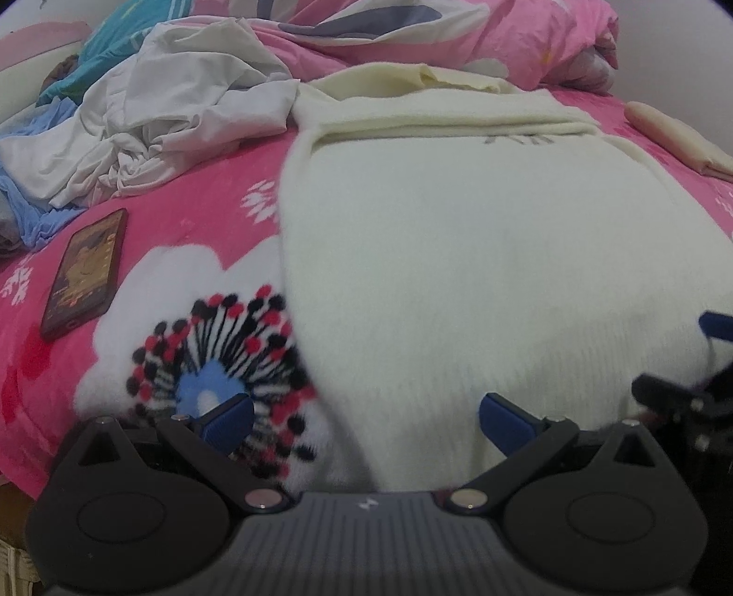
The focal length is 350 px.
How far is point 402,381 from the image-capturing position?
0.523ft

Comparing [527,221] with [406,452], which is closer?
[406,452]

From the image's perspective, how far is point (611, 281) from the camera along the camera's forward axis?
0.613 ft

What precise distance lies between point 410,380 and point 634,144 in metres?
0.443

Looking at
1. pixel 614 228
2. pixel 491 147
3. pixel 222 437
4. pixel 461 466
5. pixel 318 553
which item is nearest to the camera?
pixel 318 553

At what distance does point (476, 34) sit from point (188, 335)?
22.94 inches

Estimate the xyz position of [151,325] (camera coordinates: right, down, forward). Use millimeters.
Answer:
(-135, 16, 189)

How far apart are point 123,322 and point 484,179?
296mm

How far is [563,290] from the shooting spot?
184 mm

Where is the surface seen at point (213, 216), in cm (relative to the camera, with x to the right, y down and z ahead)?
(-12.6, -6.9, 26.3)

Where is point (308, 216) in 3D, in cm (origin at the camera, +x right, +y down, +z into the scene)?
(-4.0, -5.7, 23.5)

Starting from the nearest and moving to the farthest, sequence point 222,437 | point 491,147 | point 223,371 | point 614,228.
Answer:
point 222,437
point 223,371
point 614,228
point 491,147

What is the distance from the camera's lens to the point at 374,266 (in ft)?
0.659

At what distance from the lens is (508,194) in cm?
25.3

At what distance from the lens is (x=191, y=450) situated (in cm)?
7.3

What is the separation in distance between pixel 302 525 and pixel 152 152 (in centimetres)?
42.7

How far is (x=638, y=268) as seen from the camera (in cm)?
19.4

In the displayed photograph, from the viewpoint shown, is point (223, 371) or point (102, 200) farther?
point (102, 200)

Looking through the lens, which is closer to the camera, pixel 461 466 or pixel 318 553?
pixel 318 553

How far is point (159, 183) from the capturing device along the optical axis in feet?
1.090

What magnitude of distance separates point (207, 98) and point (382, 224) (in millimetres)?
325

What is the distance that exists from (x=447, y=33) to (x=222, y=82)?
1.118 feet

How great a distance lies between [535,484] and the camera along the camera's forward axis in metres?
0.059
